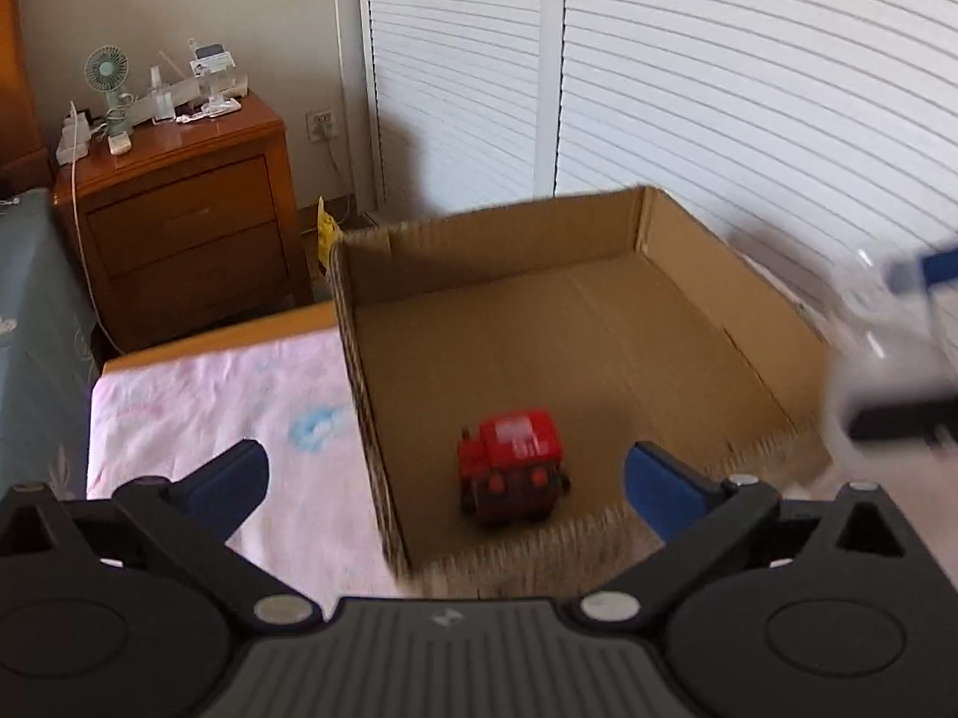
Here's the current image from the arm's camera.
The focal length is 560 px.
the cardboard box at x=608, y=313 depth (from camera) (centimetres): 39
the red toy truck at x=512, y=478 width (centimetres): 5
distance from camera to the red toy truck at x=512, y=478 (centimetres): 25
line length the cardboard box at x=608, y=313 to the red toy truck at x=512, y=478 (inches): 7
